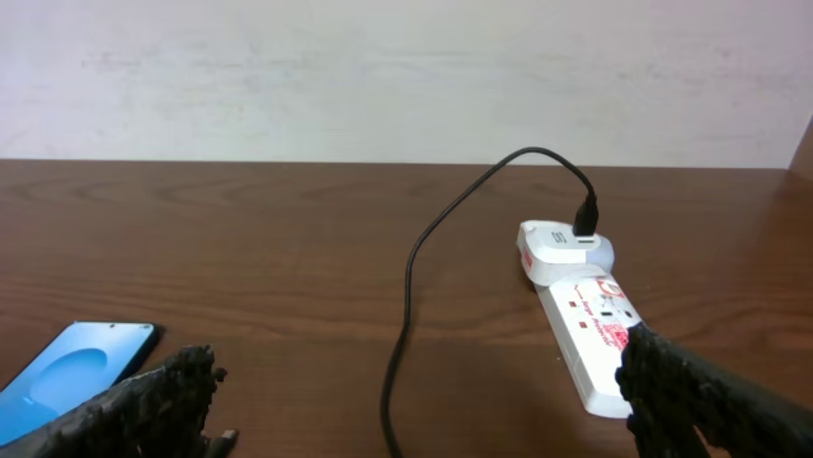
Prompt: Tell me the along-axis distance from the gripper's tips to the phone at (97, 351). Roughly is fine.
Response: about 6 in

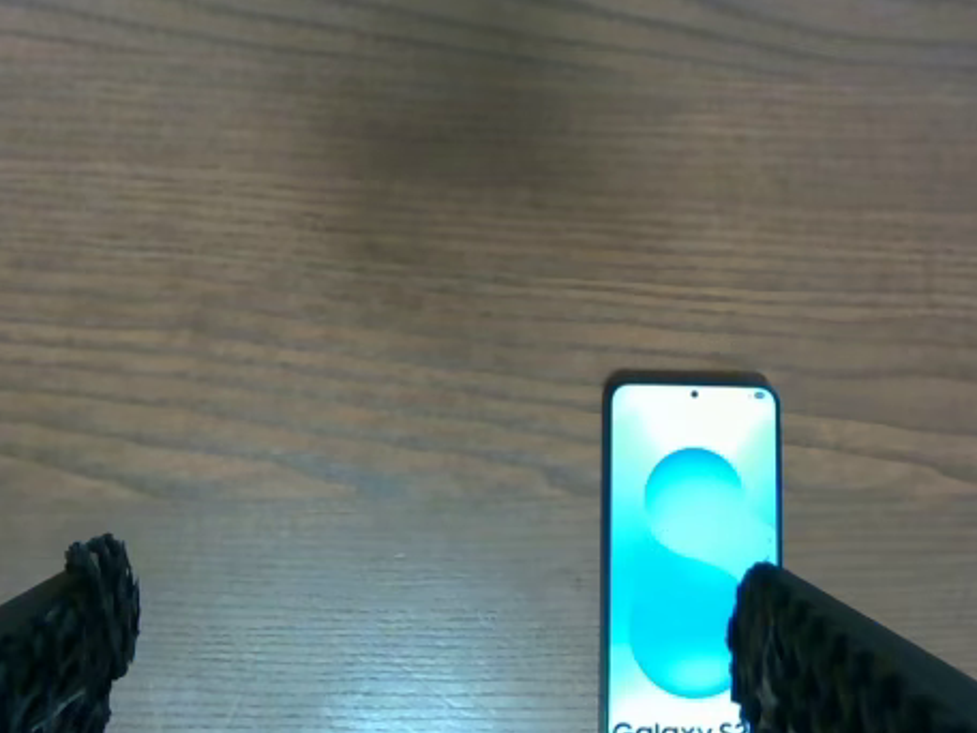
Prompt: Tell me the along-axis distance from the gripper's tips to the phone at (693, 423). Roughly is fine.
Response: about 7 in

